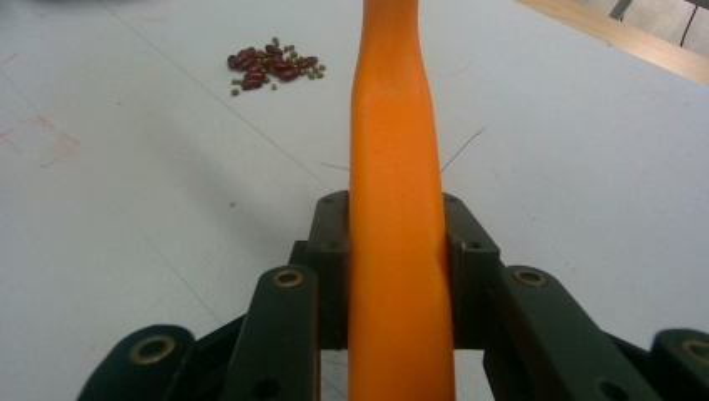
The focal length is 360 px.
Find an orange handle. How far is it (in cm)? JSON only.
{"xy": [400, 340], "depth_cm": 7.3}
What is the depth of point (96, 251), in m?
0.186
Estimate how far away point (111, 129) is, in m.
0.231
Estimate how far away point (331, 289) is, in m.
0.078
